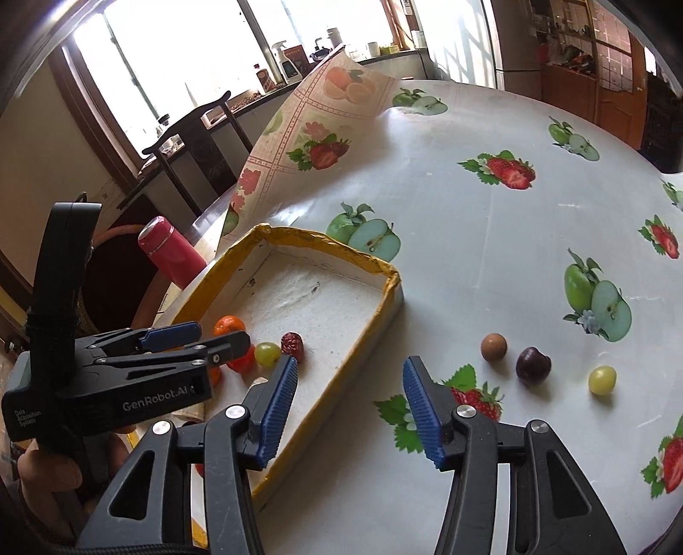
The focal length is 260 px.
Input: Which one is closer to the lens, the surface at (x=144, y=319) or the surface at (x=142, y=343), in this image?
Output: the surface at (x=142, y=343)
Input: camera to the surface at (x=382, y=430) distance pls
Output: 17.8 centimetres
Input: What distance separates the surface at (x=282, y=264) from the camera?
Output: 30.1 centimetres
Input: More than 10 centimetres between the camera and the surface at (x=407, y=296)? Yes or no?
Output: yes
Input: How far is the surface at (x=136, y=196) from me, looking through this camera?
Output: 86.6 centimetres
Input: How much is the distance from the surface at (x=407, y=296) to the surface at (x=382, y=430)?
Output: 11.8 centimetres
